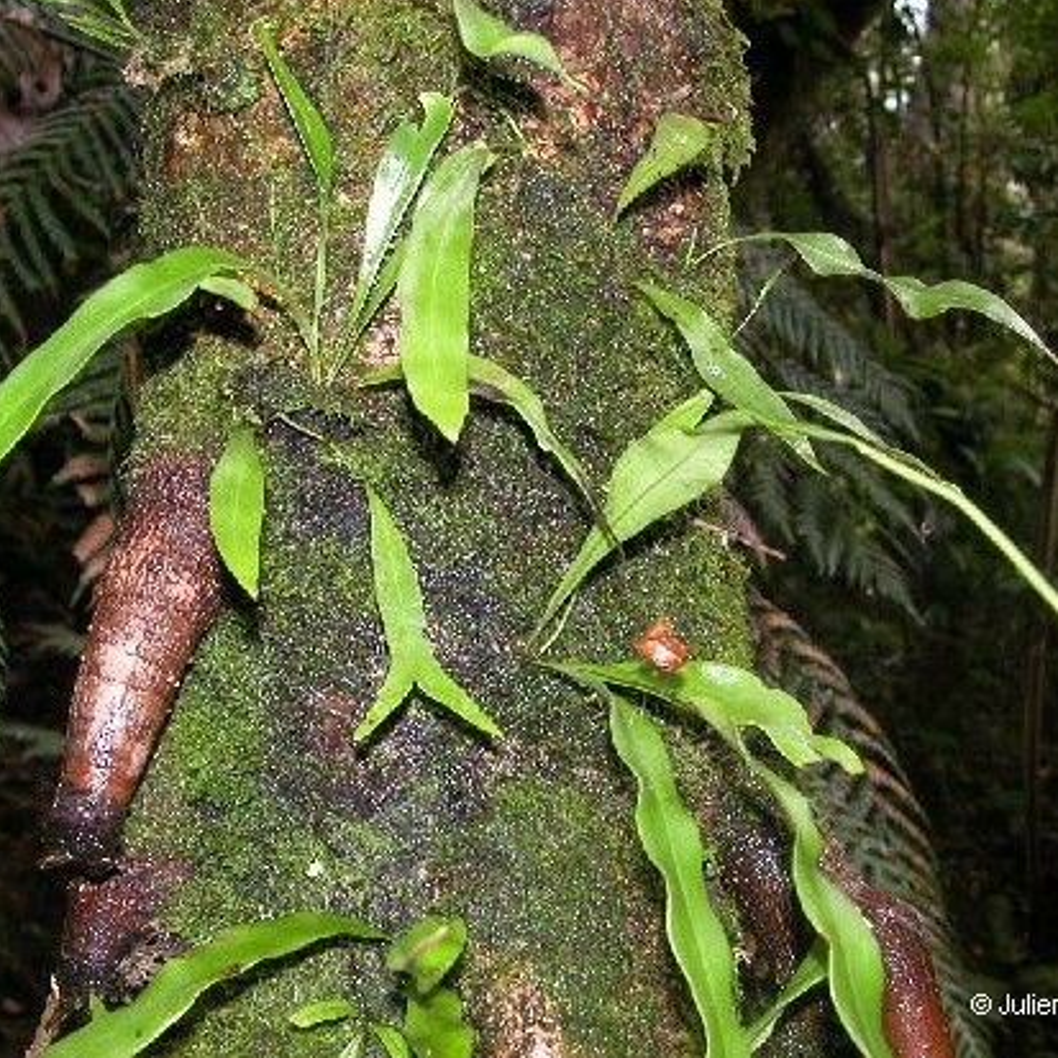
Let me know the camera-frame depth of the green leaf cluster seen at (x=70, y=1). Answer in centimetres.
89 centimetres
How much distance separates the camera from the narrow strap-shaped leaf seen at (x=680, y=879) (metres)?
0.72 metres
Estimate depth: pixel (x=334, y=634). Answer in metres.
0.76 metres
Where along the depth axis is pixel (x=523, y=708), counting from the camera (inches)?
30 inches
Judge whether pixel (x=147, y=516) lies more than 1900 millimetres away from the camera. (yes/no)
no
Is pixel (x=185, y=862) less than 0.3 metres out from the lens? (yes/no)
no
